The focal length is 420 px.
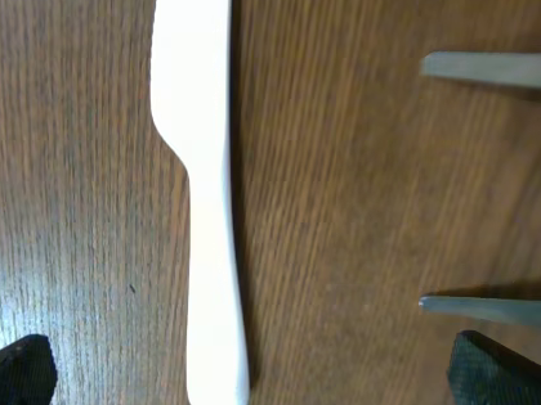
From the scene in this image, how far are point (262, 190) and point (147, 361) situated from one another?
0.077 m

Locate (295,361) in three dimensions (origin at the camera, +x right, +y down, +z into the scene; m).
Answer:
(0.009, 0.059, 0.154)

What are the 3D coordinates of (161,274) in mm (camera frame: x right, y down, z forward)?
(-37, 24, 139)

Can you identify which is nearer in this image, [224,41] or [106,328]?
[224,41]

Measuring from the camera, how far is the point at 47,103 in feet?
0.395

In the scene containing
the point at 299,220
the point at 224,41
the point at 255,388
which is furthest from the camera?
the point at 255,388

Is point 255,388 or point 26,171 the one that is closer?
point 26,171

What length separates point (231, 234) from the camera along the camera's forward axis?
0.134 meters

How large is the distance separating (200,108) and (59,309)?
3.37 inches

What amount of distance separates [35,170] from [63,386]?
0.083 m

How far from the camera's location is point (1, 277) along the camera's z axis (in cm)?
13.6

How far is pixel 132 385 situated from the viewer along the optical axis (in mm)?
153

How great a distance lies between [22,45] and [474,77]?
130mm

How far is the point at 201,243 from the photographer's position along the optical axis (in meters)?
0.134

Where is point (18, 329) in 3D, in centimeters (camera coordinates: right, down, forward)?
(-8.9, 4.5, 14.3)

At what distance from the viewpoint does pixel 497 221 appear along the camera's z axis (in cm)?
14.0

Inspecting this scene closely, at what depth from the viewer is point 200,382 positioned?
150 millimetres

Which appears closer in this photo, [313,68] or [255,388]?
[313,68]

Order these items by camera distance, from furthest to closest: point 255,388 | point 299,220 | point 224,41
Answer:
point 255,388, point 299,220, point 224,41

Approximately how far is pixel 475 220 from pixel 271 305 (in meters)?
0.074

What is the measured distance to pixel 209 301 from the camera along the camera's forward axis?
0.461ft

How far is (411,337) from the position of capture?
153 mm

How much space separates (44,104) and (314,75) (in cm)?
8.0
